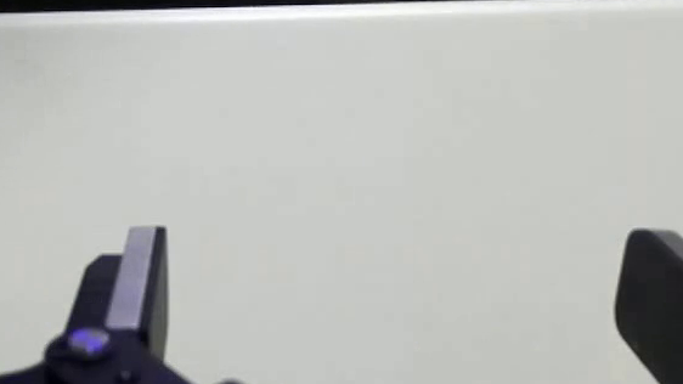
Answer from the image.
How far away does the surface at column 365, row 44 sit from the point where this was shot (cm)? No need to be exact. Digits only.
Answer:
24
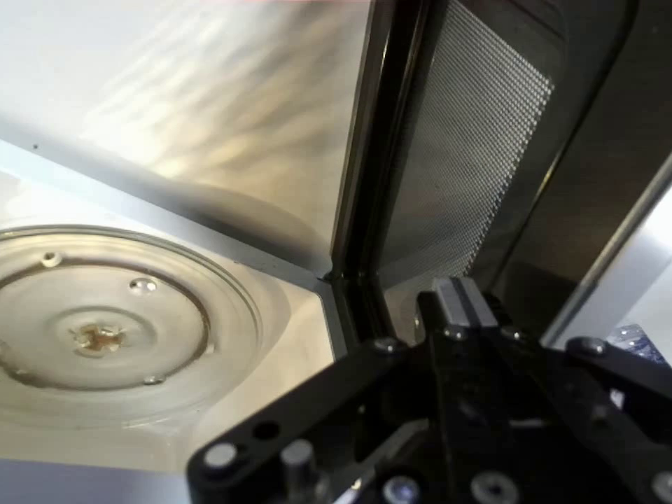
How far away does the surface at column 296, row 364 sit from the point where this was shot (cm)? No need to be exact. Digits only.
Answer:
49
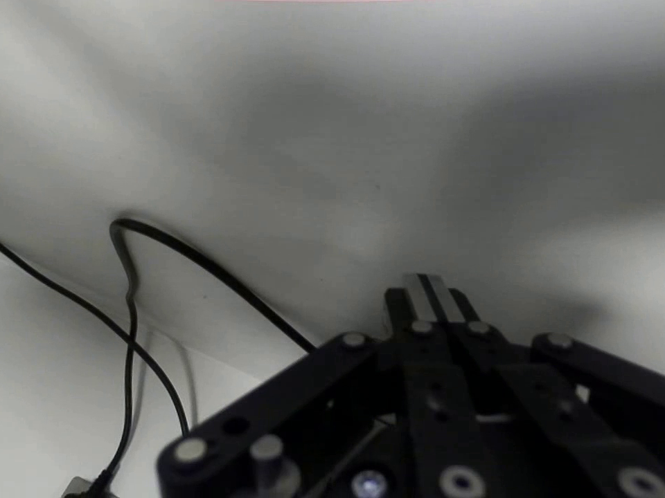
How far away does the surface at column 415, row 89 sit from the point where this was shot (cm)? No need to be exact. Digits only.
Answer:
13
